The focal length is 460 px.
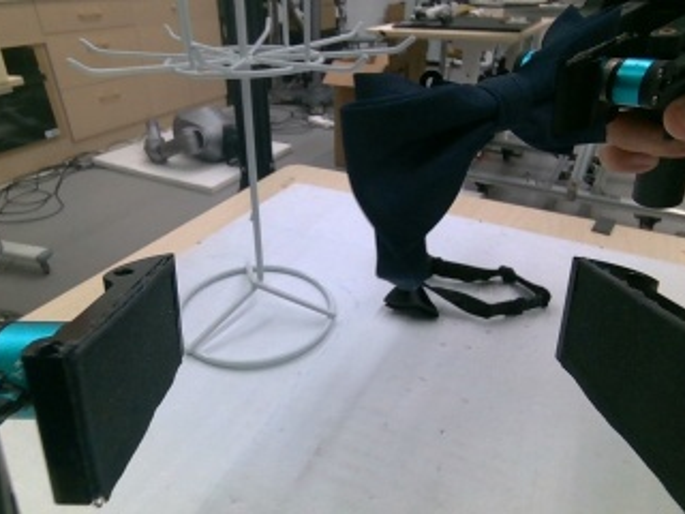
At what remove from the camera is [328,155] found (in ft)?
8.705

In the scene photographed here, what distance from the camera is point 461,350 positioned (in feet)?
1.172

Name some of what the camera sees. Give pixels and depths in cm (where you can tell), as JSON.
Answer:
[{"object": "white wire hook stand", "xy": [251, 159]}, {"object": "white foam table mat", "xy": [467, 397], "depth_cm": 31.8}]

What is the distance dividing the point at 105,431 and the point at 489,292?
1.302ft

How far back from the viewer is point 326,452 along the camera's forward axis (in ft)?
0.911

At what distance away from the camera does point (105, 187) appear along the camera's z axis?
2.272m

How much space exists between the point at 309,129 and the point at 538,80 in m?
3.015

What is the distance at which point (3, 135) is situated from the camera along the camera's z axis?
7.344ft

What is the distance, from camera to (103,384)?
62mm

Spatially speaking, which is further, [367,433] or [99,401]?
[367,433]

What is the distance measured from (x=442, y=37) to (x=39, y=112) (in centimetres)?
206.7

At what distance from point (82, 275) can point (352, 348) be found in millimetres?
1552

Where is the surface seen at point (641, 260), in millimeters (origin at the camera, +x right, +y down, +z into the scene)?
(301, 3, 480)

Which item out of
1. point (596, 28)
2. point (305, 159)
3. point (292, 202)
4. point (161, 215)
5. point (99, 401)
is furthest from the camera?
point (305, 159)

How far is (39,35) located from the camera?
2.233 m

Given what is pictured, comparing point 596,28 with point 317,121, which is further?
point 317,121

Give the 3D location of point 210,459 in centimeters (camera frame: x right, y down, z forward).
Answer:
(-7.8, 12.0, 27.2)

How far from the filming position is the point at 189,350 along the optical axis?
0.344 m
